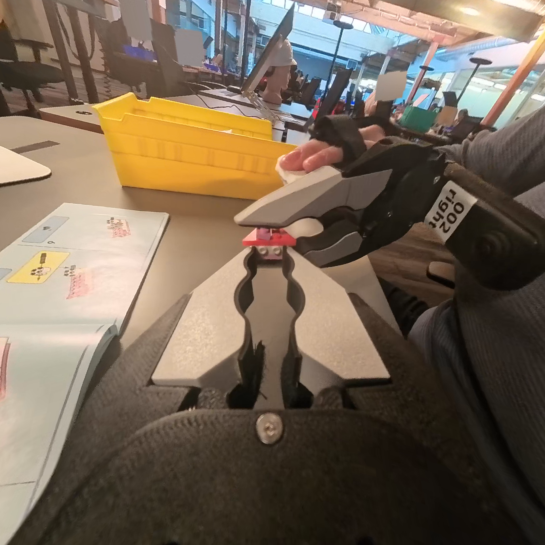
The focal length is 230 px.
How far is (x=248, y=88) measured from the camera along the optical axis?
918mm

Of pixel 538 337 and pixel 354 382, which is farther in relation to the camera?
pixel 538 337

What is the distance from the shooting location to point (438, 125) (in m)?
3.634

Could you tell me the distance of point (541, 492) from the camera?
5.53 inches

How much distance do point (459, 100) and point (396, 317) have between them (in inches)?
278.74

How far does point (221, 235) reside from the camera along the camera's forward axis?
0.309 metres

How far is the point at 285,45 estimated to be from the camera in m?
1.625

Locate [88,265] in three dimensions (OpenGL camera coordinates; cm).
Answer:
(-17.7, 0.6, -21.9)

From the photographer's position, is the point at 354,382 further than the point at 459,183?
No

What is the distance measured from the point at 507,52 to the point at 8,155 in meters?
7.827

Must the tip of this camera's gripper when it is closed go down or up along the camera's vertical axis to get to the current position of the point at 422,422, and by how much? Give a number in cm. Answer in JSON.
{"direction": "down", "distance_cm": 5.1}

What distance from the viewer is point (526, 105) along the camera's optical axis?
14.625 feet

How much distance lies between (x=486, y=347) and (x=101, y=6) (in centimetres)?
330.0

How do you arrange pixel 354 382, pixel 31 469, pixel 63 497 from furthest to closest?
pixel 31 469 > pixel 354 382 > pixel 63 497

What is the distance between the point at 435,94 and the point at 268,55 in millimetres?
4914

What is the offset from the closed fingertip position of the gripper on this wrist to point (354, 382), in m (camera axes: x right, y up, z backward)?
(0.023, -0.046, 0.089)

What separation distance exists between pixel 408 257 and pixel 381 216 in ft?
6.235

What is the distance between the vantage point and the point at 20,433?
11.3cm

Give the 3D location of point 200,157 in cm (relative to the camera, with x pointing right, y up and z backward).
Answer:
(-10.9, 17.5, -34.7)

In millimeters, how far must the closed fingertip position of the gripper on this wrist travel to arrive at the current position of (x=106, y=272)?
171

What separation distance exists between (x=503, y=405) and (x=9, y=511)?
29.1 centimetres

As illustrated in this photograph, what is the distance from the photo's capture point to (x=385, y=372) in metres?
0.066

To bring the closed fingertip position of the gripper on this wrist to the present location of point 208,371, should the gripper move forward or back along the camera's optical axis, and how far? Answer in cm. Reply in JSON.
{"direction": "back", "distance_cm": 8.7}

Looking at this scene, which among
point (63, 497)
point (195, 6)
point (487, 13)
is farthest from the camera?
point (195, 6)

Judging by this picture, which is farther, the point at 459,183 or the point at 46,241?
the point at 46,241

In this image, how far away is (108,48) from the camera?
287.1cm

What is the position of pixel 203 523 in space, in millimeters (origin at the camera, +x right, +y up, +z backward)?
(-12, -42, -38)
